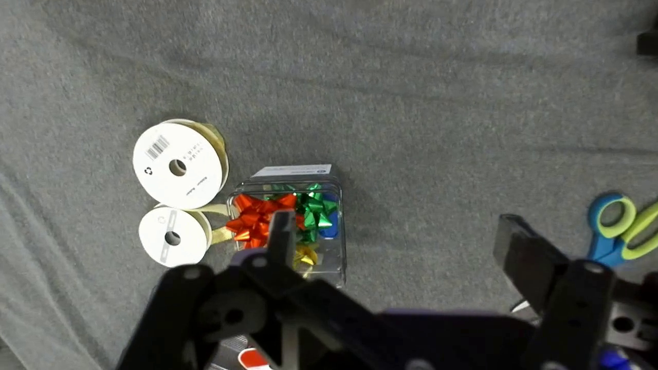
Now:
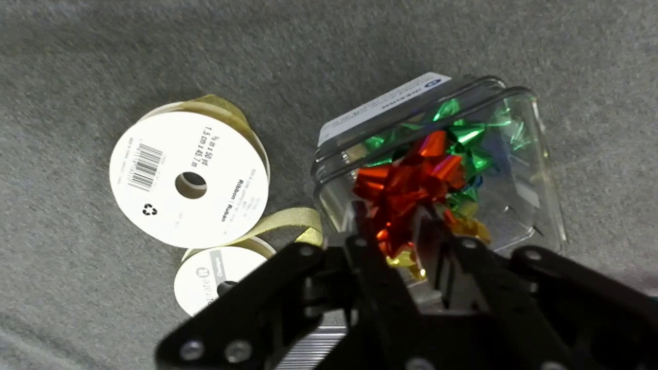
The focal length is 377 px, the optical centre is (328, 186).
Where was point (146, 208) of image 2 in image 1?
[147, 169]
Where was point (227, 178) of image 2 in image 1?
[199, 173]
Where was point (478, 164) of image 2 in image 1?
[321, 224]
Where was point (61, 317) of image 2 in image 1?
[63, 211]
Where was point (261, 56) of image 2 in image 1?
[246, 117]
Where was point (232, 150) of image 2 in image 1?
[207, 158]
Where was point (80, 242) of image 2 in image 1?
[99, 171]
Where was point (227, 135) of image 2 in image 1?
[208, 149]
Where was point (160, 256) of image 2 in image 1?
[141, 200]
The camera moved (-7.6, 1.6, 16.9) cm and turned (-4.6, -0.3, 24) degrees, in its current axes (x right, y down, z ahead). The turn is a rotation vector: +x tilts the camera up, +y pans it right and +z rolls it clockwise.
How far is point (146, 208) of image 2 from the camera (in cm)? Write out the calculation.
Same point in image 1: (147, 169)
Lens distortion: small
With the camera's turn undone = (147, 169) rotated by (4.6, 0.3, -24) degrees = (152, 214)
Shift in x = 152 − 146 = 6 px, too small to triangulate
Estimated depth ≈ 25.3 cm
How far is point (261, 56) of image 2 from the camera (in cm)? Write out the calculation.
Same point in image 1: (246, 117)
Lens distortion: small
With the camera's turn undone = (246, 117) rotated by (4.6, 0.3, -24) degrees = (219, 126)
Shift in y = 126 − 56 = 70 px
Pixels from centre = 126 − 186 = -60 px
Depth = (focal length × move down − pixels from centre × move ahead) / shift = (377 × 1.6 − (-60) × 16.9) / 70 = (603.2 − (-1014)) / 70 = 1617.2 / 70 = 23.1 cm
